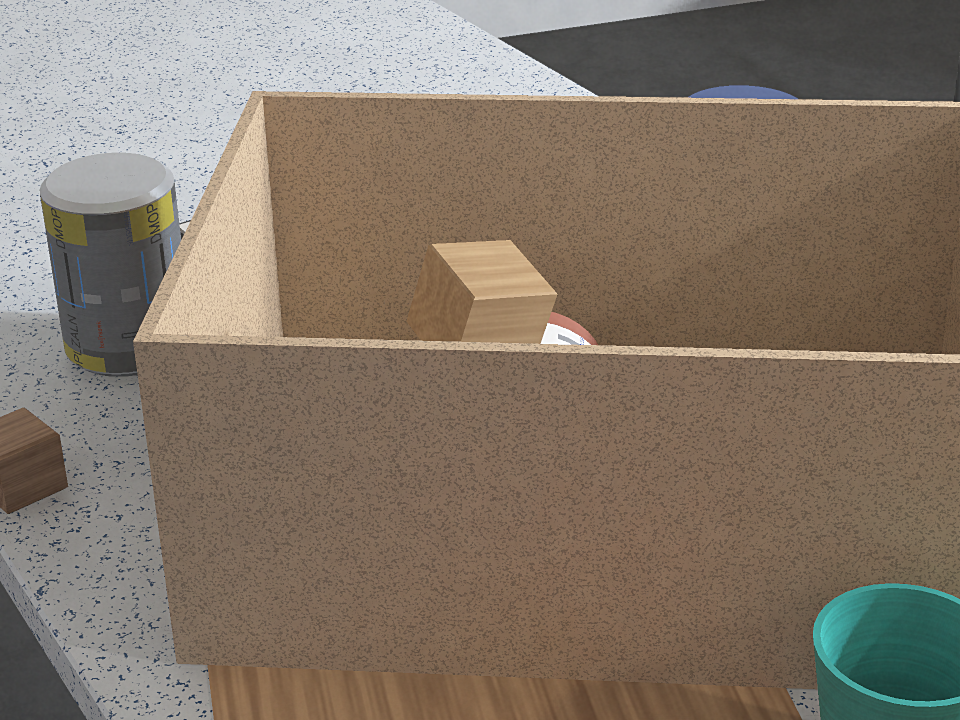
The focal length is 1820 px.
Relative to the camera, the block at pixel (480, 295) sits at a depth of eighty-three centimetres.
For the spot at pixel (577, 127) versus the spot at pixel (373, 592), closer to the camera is the spot at pixel (373, 592).
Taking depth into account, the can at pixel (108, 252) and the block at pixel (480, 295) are twenty-six centimetres apart.
